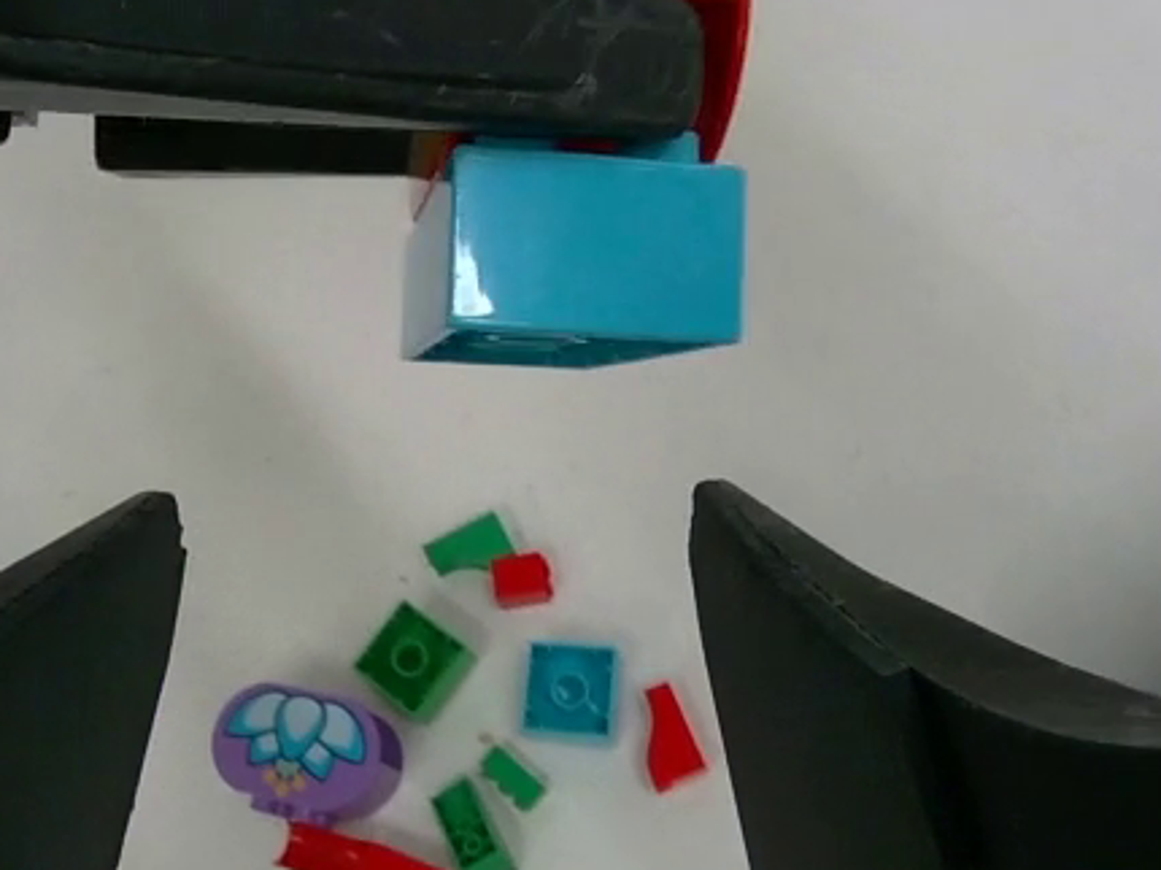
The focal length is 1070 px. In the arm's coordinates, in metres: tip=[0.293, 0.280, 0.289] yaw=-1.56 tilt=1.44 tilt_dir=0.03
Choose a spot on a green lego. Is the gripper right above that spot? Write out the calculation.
Green lego: at (417, 663)
Where the gripper would land: (602, 830)
Offset right in the picture ≈ -0.063 m
Offset up in the picture ≈ 0.058 m
Picture right, in the arm's axes = (cos(yaw), sin(yaw)) = (cos(-1.56), sin(-1.56)) = (0.011, -1.000)
Picture up, in the arm's axes = (-sin(yaw), cos(yaw)) = (1.000, 0.011)
Move = offset right · picture right + offset up · picture up = -0.063 · (0.011, -1.000) + 0.058 · (1.000, 0.011) = (0.057, 0.064) m
Goal = tip + move = (0.293, 0.280) + (0.057, 0.064) = (0.350, 0.344) m
Length of the move = √(0.057² + 0.064²) = 0.086 m
Lined up (within 0.02 m)? 0.086 ≥ 0.02, so no
